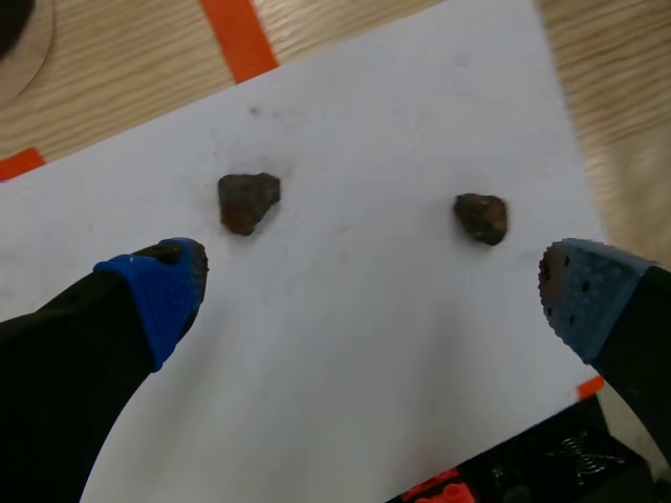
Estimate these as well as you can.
| camera-to-spot at pixel (652, 197) distance | 21 centimeters |
| camera-to-spot at pixel (562, 90) distance | 19 centimeters |
| camera-to-spot at pixel (435, 279) distance | 19 centimeters |
| camera-to-spot at pixel (159, 45) distance | 16 centimeters |
| camera-to-spot at pixel (143, 37) distance | 16 centimeters |
| camera-to-spot at pixel (98, 487) distance | 18 centimeters |
